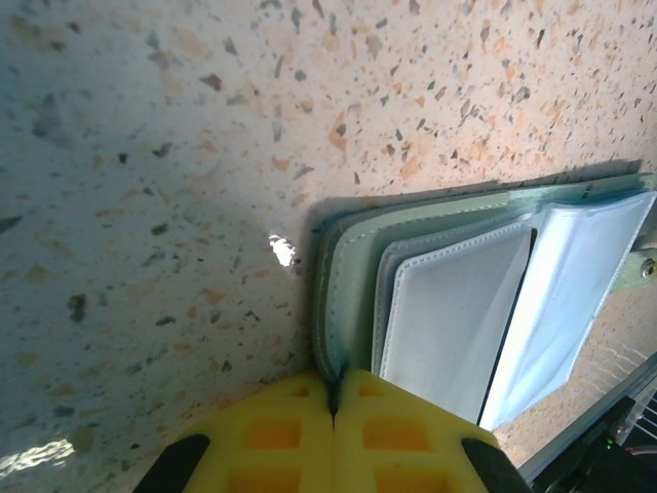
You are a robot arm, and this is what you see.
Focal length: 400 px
closer one (the spot at pixel (x=620, y=240), the spot at pixel (x=385, y=395)):
The spot at pixel (x=385, y=395)
camera depth of the spot at pixel (x=286, y=221):
7 centimetres
the spot at pixel (x=566, y=466) camera distance:
35 centimetres
